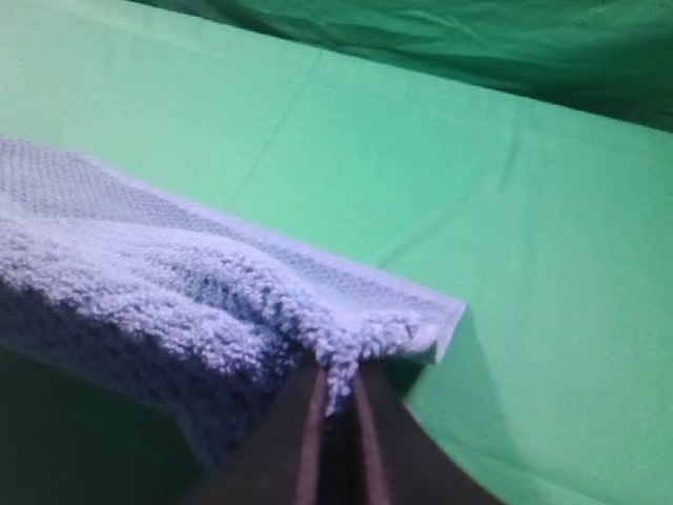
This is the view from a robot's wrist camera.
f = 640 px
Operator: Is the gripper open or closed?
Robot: The gripper looks closed, with its fingers pinched together on the towel.
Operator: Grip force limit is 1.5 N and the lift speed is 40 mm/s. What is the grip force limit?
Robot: The grip force limit is 1.5 N.
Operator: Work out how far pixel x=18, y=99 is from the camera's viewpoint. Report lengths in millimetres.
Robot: 674
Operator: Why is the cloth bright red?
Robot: The cloth isn't red; it looks white or pale lavender.
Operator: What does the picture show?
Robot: A gripper at the bottom edge is at a pale, fluffy towel on a green surface, with darker green fabric behind.
